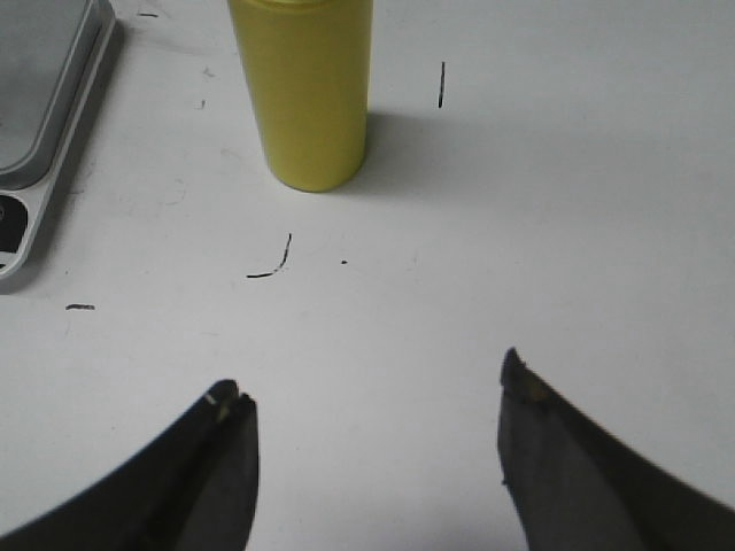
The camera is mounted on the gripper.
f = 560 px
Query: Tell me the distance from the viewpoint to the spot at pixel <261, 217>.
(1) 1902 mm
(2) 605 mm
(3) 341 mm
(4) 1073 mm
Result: 3
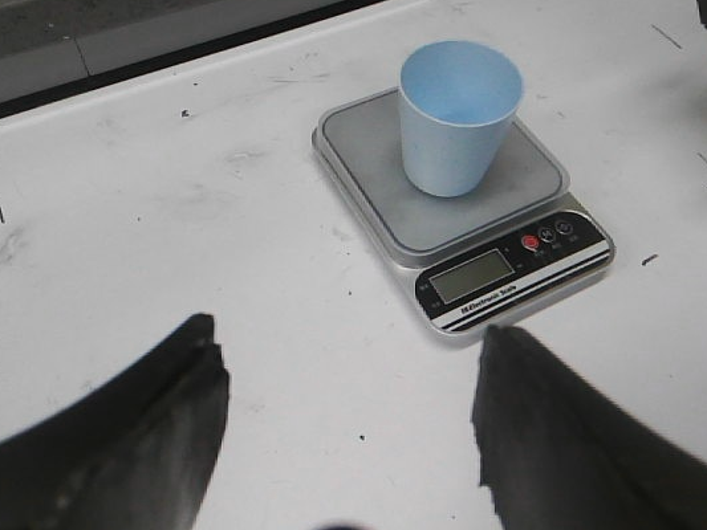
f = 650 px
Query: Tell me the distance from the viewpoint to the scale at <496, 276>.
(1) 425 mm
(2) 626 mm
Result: 1
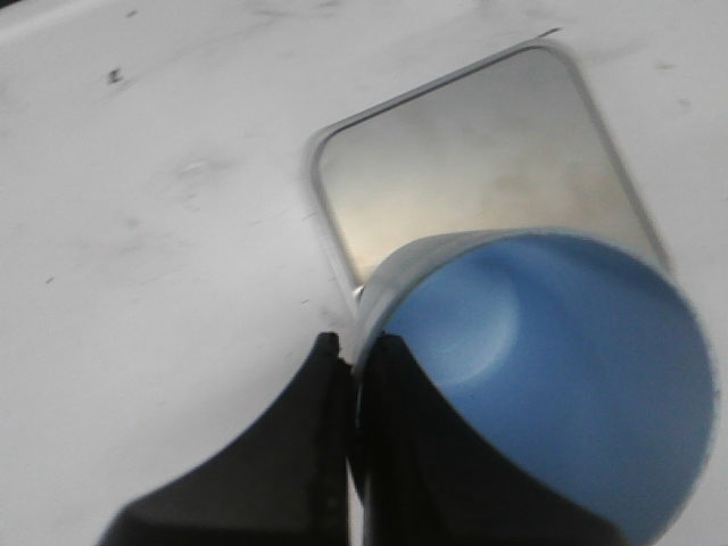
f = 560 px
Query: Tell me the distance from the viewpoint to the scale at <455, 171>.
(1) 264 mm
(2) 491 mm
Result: 1
